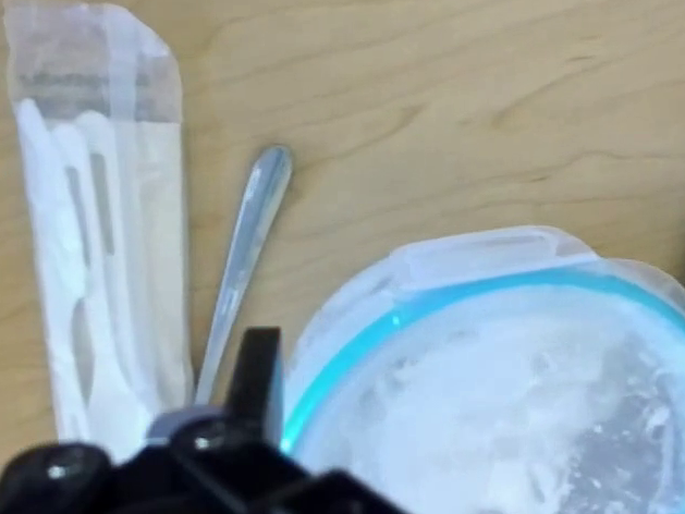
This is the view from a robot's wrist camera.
**For this image, determine the depth of point (249,293). Answer in centimetres.**
30.6

**Work out how far the packet at pixel (108,242) is from the camera's viewpoint. Answer in centimetres.**
28.5

**Camera distance of the fork at pixel (243,266), in centimetres?**
30.0

**Report the depth value at point (663,137). Answer in centimetres.**
31.9

